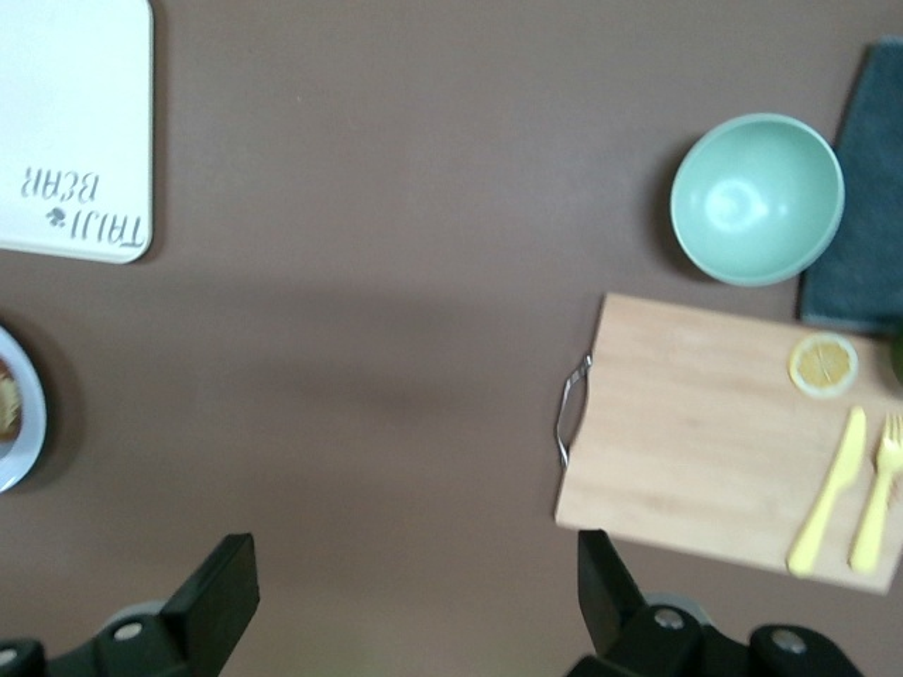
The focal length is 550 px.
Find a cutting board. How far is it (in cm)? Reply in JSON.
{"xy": [703, 454], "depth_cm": 51.9}
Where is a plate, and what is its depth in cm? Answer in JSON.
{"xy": [20, 452], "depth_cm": 57.3}
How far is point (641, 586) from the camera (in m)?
0.556
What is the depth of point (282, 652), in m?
0.624
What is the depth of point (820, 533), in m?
0.518
